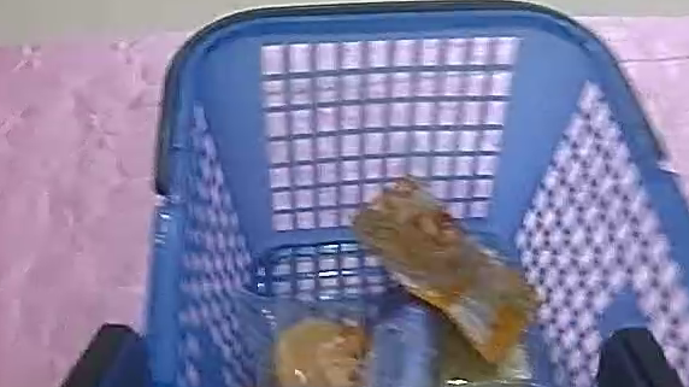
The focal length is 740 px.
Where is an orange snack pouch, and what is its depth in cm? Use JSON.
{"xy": [448, 274], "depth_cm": 32.0}
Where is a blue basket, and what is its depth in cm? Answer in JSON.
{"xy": [189, 195], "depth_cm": 24.4}
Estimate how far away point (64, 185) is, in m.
0.395
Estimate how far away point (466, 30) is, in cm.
31.0
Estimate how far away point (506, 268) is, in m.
0.337
